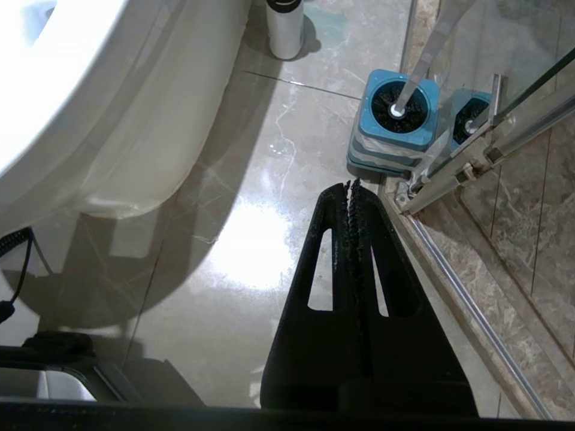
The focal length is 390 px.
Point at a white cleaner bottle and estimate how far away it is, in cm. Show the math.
Position in the image: (284, 39)
Opposite edges: (268, 29), (302, 29)
Size in the image = 302 - 268 = 34 px
Physical size: about 5.8 cm
Depth = focal length * physical size / size in the image = 390 * 5.8 / 34 = 66.5 cm
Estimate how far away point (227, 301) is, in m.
0.636
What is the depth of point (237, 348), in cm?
62.4
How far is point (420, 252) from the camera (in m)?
0.620
